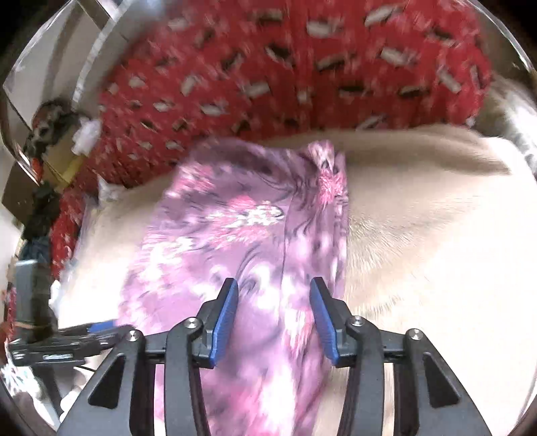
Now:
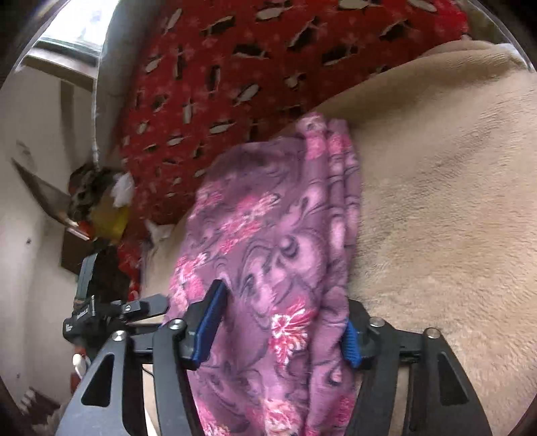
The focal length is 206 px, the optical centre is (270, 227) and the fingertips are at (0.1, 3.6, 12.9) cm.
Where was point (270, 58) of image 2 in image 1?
[293, 67]
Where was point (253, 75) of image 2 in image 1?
[269, 76]
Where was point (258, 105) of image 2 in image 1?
[258, 104]
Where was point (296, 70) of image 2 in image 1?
[310, 88]
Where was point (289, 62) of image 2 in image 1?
[309, 78]
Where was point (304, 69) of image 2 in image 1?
[317, 90]
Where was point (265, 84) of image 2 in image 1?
[276, 88]
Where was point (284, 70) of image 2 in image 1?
[300, 83]
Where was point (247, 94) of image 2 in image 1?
[254, 90]
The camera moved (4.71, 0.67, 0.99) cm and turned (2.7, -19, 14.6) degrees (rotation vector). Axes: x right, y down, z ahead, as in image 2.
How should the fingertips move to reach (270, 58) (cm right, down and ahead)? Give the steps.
Match in image 1: (293, 67)
Lens distortion: too large to triangulate
Estimated depth ≈ 20.1 cm
Right of the camera ≈ -0.1 cm
Down from the camera ≈ -22.2 cm
Offset = (right, down, depth) - fingertips = (-0.1, -22.2, 20.1) - (0.1, 3.6, 12.9) = (-0.2, -25.8, 7.2) cm
Between the fingers? no
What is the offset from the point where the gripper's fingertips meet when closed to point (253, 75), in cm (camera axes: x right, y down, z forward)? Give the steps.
Match in image 1: (269, 76)
Lens distortion: too large to triangulate
Estimated depth ≈ 22.7 cm
Right of the camera ≈ -2.4 cm
Down from the camera ≈ -21.0 cm
Offset = (right, down, depth) - fingertips = (-2.4, -21.0, 22.7) - (0.1, 3.6, 12.9) = (-2.5, -24.6, 9.8) cm
Between the fingers? no
